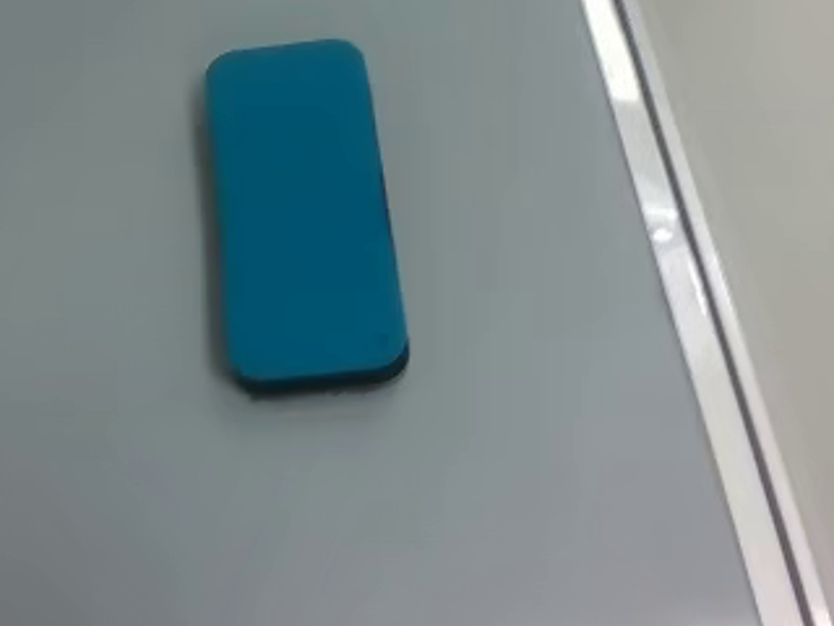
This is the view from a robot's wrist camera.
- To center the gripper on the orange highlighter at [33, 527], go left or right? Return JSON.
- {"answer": null}
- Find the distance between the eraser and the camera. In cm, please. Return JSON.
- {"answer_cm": 47.1}
